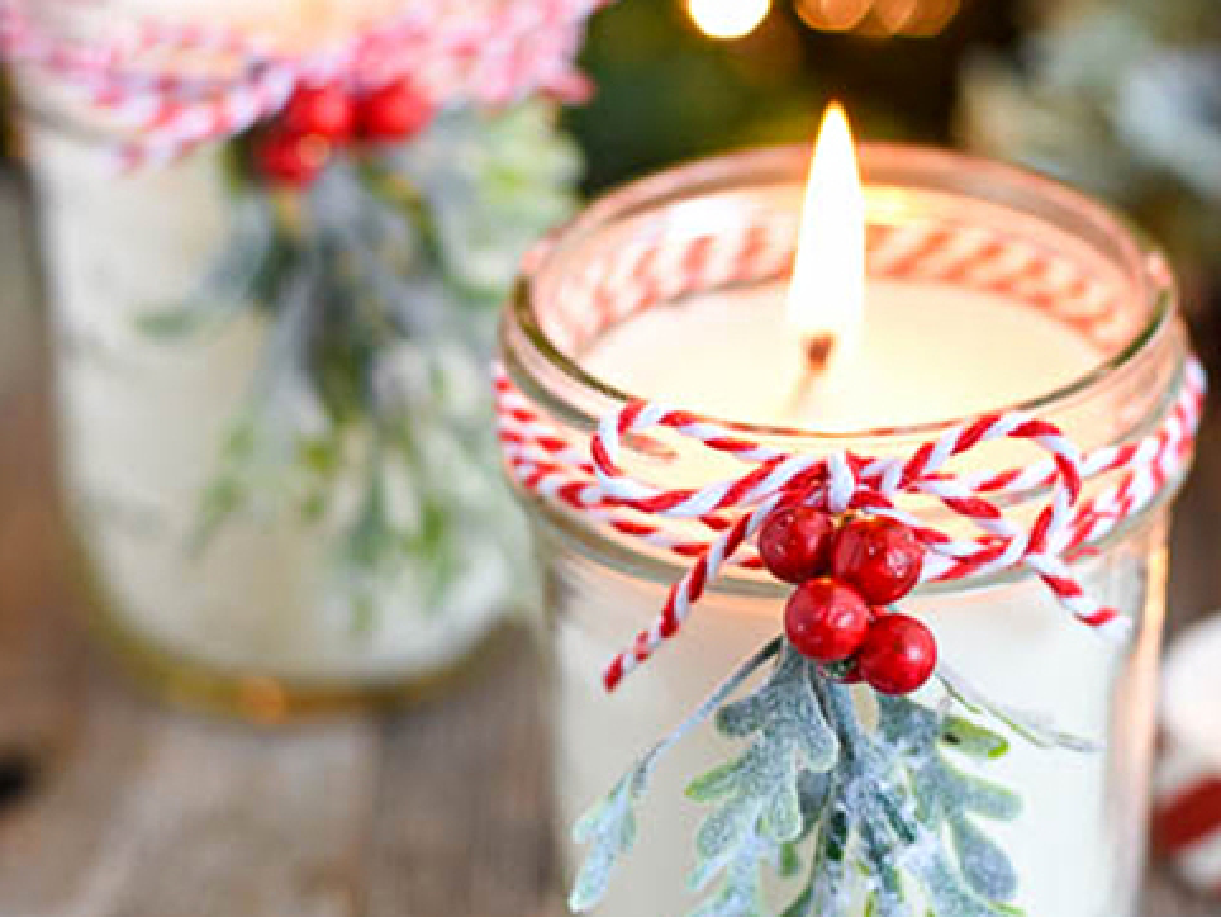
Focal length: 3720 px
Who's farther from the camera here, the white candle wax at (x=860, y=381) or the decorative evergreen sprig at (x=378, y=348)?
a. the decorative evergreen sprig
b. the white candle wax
a

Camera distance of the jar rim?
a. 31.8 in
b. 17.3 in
b

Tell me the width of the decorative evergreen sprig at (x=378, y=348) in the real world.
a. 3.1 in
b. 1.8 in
b

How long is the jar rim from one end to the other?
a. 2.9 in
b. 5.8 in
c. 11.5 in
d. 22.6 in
a

